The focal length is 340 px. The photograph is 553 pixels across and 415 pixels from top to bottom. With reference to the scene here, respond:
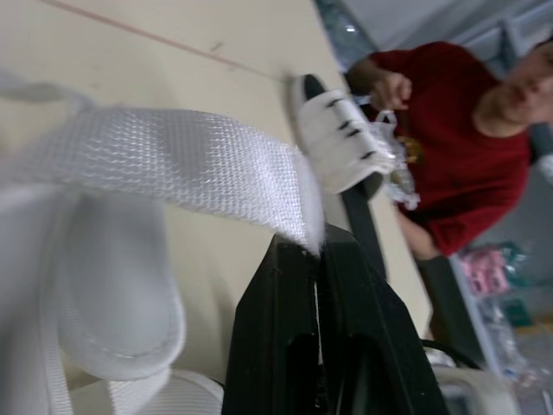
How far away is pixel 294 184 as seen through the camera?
0.076 meters

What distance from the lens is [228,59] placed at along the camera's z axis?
31.3cm

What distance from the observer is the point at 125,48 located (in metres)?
0.213

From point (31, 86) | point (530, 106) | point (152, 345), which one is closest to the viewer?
point (152, 345)

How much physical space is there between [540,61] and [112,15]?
918mm

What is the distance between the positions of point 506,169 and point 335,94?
2.381 ft

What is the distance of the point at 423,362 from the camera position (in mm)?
58

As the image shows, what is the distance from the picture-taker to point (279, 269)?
70 millimetres

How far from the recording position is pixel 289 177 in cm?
7.5

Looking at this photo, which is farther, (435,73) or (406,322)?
(435,73)

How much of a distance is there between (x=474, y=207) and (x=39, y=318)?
987mm

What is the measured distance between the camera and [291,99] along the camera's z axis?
1.258ft

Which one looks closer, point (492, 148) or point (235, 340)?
point (235, 340)

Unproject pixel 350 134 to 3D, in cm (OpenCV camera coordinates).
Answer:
(7.5, -7.6, 35.1)

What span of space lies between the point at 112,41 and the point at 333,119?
22.0 centimetres

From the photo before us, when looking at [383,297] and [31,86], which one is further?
[31,86]

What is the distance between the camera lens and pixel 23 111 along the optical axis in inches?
5.87

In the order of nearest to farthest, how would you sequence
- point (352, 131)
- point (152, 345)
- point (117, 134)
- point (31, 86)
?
point (117, 134) → point (152, 345) → point (31, 86) → point (352, 131)

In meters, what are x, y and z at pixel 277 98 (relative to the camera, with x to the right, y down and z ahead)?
(0.000, -0.118, 0.367)

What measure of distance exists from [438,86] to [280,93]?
2.227 ft

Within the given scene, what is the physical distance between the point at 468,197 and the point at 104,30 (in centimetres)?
92.5

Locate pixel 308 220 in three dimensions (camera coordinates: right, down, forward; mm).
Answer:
(7, 3, 77)

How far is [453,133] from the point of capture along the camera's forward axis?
869 mm
